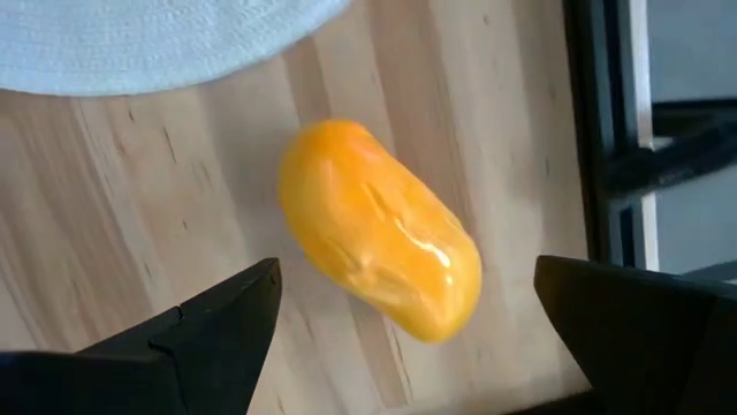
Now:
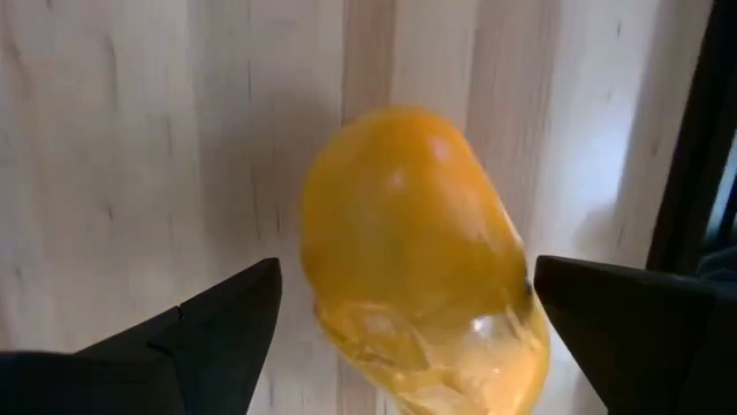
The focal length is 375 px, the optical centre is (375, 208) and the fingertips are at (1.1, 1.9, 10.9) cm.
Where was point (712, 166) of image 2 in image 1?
[588, 85]
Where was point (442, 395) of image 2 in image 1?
[382, 289]
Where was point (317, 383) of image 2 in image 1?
[338, 317]
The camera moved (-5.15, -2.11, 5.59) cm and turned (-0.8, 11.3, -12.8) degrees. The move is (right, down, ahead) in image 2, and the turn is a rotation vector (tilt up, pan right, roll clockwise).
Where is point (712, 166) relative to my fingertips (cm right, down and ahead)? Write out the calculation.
Same point in image 1: (588, 85)
Lens distortion: small
With the camera's turn undone = (588, 85) rotated by (0.8, -11.3, 12.8) degrees = (520, 129)
Shift in x = 520 - 712 = -192 px
Pixels from centre = 520 - 375 = 145 px
Depth = (focal length * move right - pixels from centre * move ahead) / shift = (375 * (-5.15) - 145 * 5.59) / (-192) = (-1931.25 - 810.55) / (-192) = -2741.8 / (-192) = 14.3 cm
Right of the camera = (x - centre x) * depth / focal length = (712 - 375) * 14.3 / 375 = 12.9 cm
Down from the camera = (y - centre y) * depth / focal length = (166 - 208) * 14.3 / 375 = -1.6 cm
From the fingertips = (right, down, depth) - fingertips = (12.9, -1.6, 14.3) - (1.1, 1.9, 10.9) = (11.8, -3.5, 3.4) cm
Between the fingers? no
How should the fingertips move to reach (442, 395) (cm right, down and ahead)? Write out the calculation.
Same point in image 1: (382, 289)
Lens distortion: small
With the camera's turn undone = (382, 289) rotated by (0.8, -11.3, 12.8) degrees = (290, 276)
Shift in x = 290 - 442 = -152 px
Pixels from centre = 290 - 375 = -85 px
Depth = (focal length * move right - pixels from centre * move ahead) / shift = (375 * (-5.15) - (-85) * 5.59) / (-152) = (-1931.25 - (-475.15)) / (-152) = -1456.1 / (-152) = 9.6 cm
Right of the camera = (x - centre x) * depth / focal length = (442 - 375) * 9.6 / 375 = 1.7 cm
Down from the camera = (y - centre y) * depth / focal length = (395 - 208) * 9.6 / 375 = 4.8 cm
From the fingertips = (right, down, depth) - fingertips = (1.7, 4.8, 9.6) - (1.1, 1.9, 10.9) = (0.6, 2.9, -1.3) cm
Between the fingers? no
